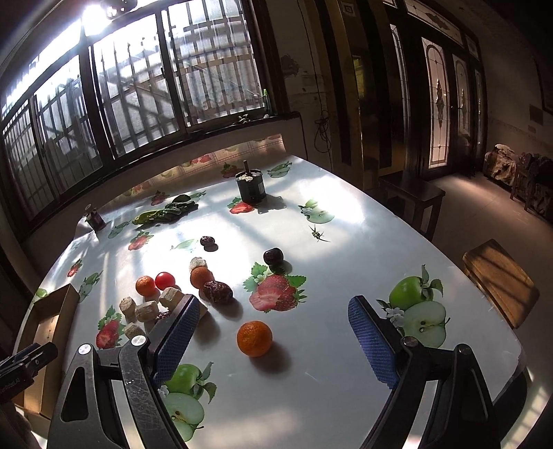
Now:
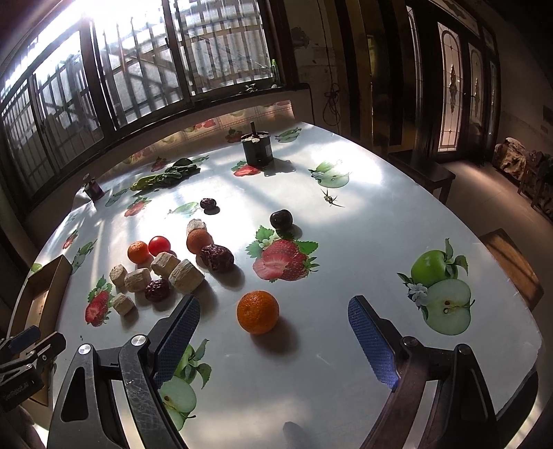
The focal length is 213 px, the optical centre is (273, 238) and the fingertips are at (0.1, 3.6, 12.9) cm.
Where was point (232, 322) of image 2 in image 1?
[233, 347]
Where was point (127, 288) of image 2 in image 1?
[137, 318]
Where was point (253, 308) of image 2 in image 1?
[250, 335]
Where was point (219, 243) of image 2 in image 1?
[219, 279]
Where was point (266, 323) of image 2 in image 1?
[262, 347]
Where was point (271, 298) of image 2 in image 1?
[265, 326]
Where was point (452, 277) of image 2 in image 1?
[428, 299]
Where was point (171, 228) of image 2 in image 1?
[173, 262]
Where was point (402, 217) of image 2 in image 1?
[382, 248]
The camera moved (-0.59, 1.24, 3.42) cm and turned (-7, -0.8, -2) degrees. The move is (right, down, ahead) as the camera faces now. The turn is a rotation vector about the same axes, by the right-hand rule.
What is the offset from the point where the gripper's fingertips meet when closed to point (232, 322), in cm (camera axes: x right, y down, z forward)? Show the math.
In image 1: (233, 347)
Lens distortion: too large to triangulate
Estimated depth ≈ 18.1 cm
Right of the camera ≈ -3.7 cm
Down from the camera ≈ 7.7 cm
From the fingertips = (right, down, depth) - fingertips = (-3.7, 7.7, 18.1) - (0.1, 3.6, 12.9) = (-3.8, 4.1, 5.2) cm
Between the fingers? no
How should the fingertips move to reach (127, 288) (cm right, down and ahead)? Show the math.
In image 1: (137, 318)
Lens distortion: too large to triangulate
Estimated depth ≈ 20.6 cm
Right of the camera ≈ -17.4 cm
Down from the camera ≈ 6.0 cm
From the fingertips = (right, down, depth) - fingertips = (-17.4, 6.0, 20.6) - (0.1, 3.6, 12.9) = (-17.5, 2.4, 7.7) cm
Between the fingers? no
